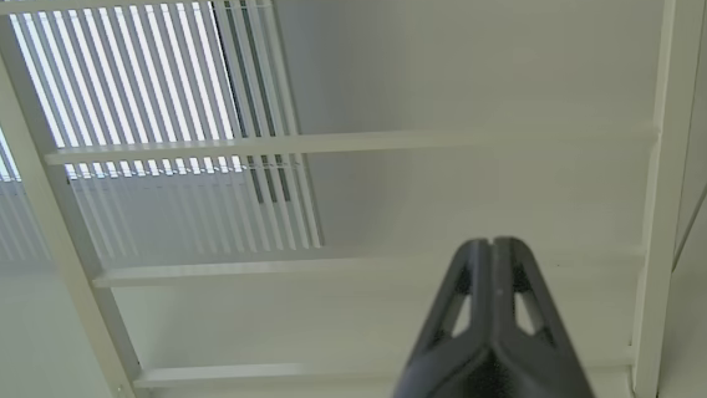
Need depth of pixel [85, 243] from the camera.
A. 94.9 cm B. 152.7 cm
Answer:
A
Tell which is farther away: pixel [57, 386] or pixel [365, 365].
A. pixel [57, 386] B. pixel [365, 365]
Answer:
A
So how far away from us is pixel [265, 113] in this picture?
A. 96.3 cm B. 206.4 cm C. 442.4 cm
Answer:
A
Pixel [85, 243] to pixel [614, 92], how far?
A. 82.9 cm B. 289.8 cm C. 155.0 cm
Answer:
A
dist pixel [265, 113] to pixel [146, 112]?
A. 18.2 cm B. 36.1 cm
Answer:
A
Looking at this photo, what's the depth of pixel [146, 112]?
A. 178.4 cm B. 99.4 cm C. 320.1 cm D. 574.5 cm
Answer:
B
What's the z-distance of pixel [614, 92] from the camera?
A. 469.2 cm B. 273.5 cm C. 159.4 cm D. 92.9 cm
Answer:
D
